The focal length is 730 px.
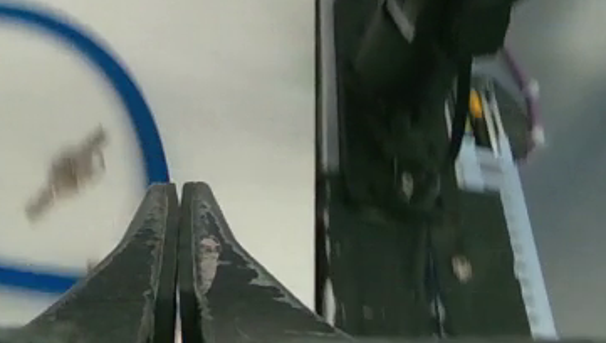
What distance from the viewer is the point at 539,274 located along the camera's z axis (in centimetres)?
44.2

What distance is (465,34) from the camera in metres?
0.395

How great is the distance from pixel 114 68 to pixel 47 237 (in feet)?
0.413

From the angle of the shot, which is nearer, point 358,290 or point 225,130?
point 358,290

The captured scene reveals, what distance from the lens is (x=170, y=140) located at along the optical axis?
0.419 meters

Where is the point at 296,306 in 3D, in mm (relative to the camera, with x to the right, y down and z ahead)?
(-1, 16, 89)

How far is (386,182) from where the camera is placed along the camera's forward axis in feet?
1.437

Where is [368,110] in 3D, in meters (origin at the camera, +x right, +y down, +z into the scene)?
(0.039, -0.039, 0.467)

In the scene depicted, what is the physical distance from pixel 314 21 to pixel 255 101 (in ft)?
0.338

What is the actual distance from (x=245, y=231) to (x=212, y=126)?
74mm

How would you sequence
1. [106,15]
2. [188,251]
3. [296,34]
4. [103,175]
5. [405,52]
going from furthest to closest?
1. [296,34]
2. [106,15]
3. [405,52]
4. [103,175]
5. [188,251]

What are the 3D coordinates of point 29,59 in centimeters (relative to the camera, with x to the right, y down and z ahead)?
(-16.8, -6.8, 42.3)

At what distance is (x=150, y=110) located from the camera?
0.426 m

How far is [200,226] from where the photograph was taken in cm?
11.5

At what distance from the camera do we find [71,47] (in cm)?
43.8

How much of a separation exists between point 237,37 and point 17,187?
0.190 metres

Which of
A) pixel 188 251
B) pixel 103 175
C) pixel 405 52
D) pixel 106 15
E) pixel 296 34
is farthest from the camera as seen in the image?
pixel 296 34

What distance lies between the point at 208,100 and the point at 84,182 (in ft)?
0.332

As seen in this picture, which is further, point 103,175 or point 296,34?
point 296,34

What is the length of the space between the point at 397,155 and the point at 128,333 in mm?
379

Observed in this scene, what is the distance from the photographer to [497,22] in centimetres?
39.9

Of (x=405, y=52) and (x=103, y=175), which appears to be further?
(x=405, y=52)

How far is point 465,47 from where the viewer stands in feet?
1.326
